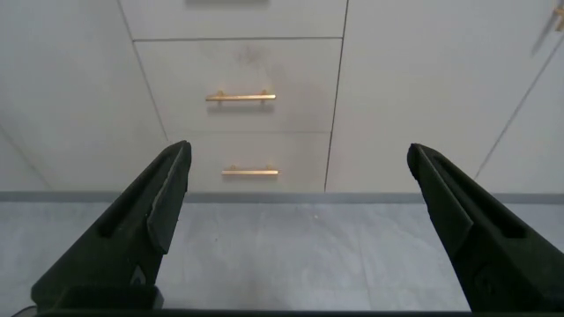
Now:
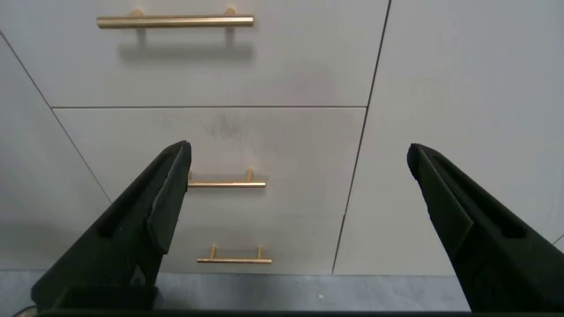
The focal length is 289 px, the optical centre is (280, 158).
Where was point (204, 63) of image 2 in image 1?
[239, 8]
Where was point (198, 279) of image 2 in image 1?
[217, 210]
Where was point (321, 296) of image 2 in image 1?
[316, 217]
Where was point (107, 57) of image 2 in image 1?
[182, 5]
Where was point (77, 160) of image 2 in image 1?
[148, 84]
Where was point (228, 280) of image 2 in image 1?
[242, 210]
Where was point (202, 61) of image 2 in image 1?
[238, 6]
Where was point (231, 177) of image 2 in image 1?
[250, 96]
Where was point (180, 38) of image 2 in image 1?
out of view
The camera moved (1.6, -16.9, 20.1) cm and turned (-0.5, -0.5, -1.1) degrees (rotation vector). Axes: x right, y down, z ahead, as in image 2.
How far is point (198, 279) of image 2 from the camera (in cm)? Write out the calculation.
Match in image 1: (217, 210)
Lens distortion: small
With the camera's turn undone = (217, 210) rotated by (0.5, 0.5, 1.1) degrees = (219, 206)
Shift in y = 206 - 279 = -73 px
Pixels from centre = 206 - 158 = 48 px
Depth = (focal length × move down - pixels from centre × move ahead) / shift = (289 × (-16.9) - 48 × 20.1) / (-73) = (-4884.1 - 964.8) / (-73) = -5848.9 / (-73) = 80.1 cm
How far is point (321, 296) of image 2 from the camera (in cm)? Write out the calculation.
Match in image 1: (316, 217)
Lens distortion: small
With the camera's turn undone = (316, 217) rotated by (0.5, 0.5, 1.1) degrees = (317, 215)
Shift in y = 215 - 296 = -81 px
Pixels from centre = 215 - 158 = 57 px
Depth = (focal length × move down - pixels from centre × move ahead) / shift = (289 × (-16.9) - 57 × 20.1) / (-81) = (-4884.1 - 1145.7) / (-81) = -6029.8 / (-81) = 74.4 cm
